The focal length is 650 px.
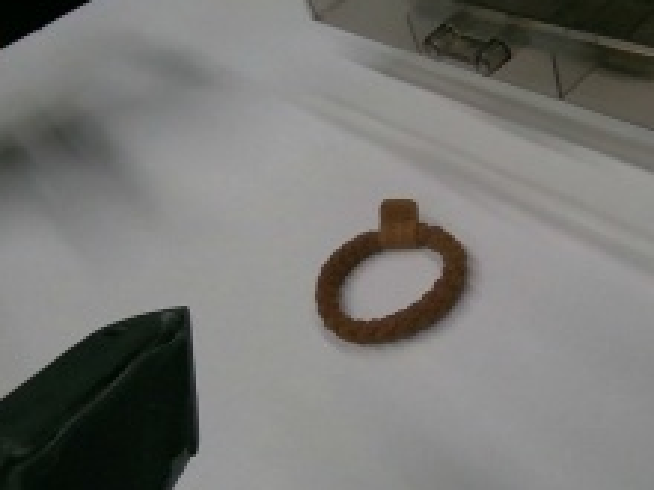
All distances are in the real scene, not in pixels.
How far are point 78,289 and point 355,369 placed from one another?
0.146 metres

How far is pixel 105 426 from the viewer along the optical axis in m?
0.063

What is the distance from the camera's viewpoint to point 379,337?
0.690 ft

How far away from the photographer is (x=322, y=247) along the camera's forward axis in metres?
0.258

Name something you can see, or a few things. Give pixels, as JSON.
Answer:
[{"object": "ring", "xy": [390, 283]}]

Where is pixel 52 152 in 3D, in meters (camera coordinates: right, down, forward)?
(-0.154, -0.052, 0.401)

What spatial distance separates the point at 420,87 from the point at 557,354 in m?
0.169

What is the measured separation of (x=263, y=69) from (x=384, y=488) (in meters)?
0.270

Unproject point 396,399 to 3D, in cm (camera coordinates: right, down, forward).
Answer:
(2.2, 4.8, 19.7)

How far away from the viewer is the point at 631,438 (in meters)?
0.159

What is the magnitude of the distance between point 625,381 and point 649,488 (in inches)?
1.24

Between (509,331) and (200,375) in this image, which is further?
(200,375)

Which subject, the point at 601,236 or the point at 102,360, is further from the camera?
the point at 601,236

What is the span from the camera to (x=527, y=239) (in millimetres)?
221

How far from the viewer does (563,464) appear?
16.2 cm

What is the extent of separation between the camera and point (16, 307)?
0.306m

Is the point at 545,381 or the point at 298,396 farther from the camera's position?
the point at 298,396

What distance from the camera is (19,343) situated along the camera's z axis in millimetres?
287
